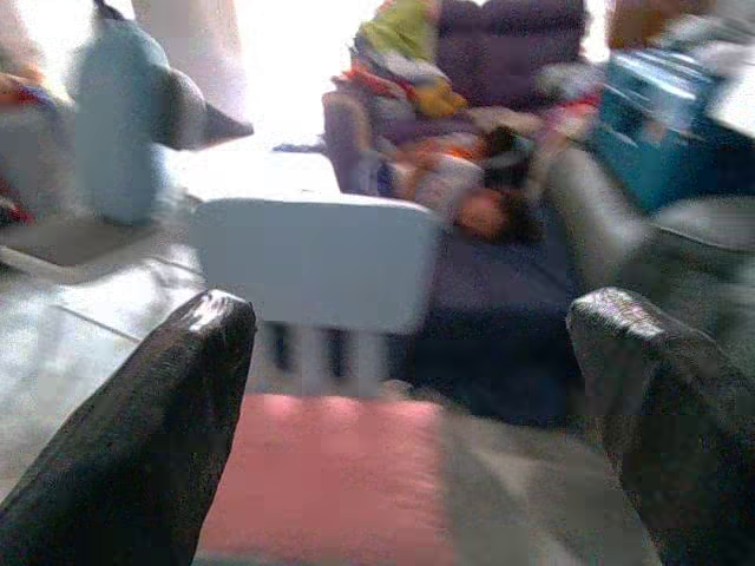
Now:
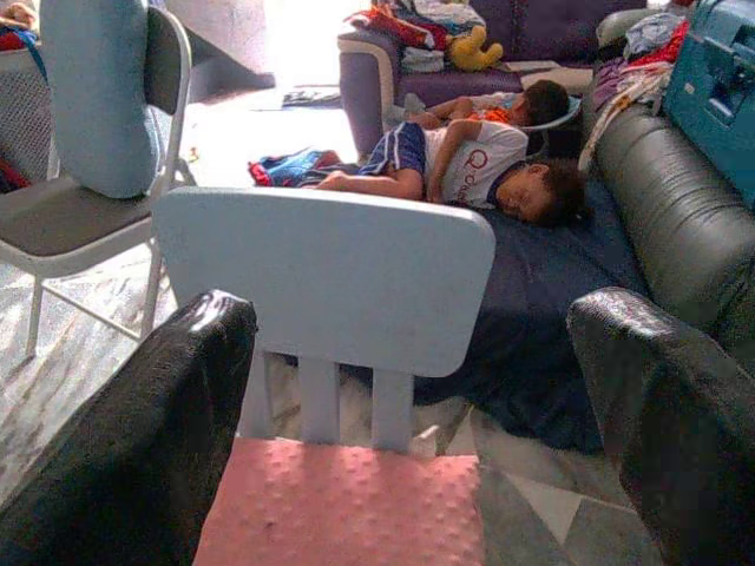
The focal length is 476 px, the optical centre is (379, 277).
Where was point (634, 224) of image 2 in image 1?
[571, 237]
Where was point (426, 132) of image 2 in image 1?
[398, 169]
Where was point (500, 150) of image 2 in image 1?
[460, 181]
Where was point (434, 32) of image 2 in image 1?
[404, 86]
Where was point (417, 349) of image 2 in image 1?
[384, 311]
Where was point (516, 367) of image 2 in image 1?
[478, 361]
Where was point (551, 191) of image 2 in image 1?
[505, 213]
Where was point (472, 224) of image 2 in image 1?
[420, 211]
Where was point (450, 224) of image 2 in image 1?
[404, 212]
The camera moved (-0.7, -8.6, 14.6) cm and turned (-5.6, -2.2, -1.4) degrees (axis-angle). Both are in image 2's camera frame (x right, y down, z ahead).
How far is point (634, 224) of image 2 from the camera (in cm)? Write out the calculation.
Same point in image 1: (571, 237)
Lens distortion: small
With the camera's turn undone = (571, 237) rotated by (5.6, 2.2, 1.4) degrees = (597, 194)
Disparity in x = 597 − 634 = -37 px
Pixels from centre = 597 − 379 = 218 px
Depth = (focal length × move right − pixels from centre × move ahead) / disparity = (476 × (-0.7) − 218 × 14.6) / (-37) = (-333.2 − 3182.8) / (-37) = -3516 / (-37) = 95.0 cm
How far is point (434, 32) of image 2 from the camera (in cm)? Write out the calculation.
Same point in image 1: (404, 86)
Lens distortion: small
With the camera's turn undone = (404, 86) rotated by (5.6, 2.2, 1.4) degrees = (429, 30)
Disparity in x = 429 − 434 = -5 px, too small to triangulate
Depth by eye ≈ 165.8 cm
